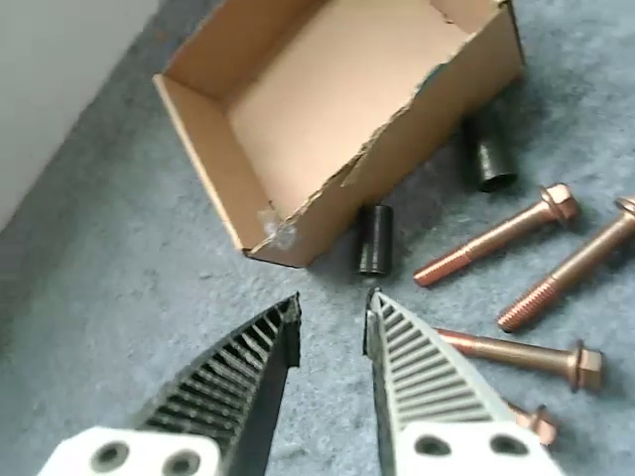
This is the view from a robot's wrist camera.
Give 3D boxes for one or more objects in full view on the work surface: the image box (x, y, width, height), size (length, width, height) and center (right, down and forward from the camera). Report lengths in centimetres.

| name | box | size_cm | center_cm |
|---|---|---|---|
| black cylinder | [462, 108, 56, 84] | [3.7, 1.9, 1.7] | [7.8, -4.1, 20.8] |

